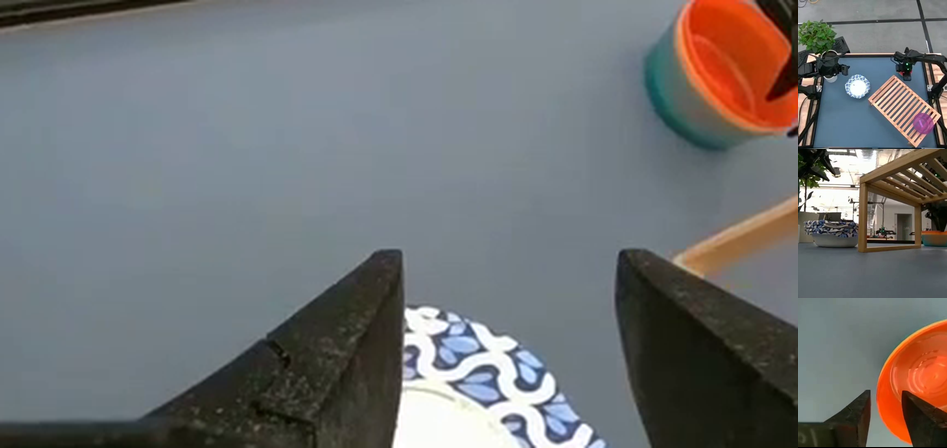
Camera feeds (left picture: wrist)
### Ignore everything else; how wide is the teal bowl @ (679, 105) (centimetres)? Just the number.
11.2

### Looking at this photo, what's the depth of the teal bowl @ (679, 105) (centimetres)? Just the number.
52.8

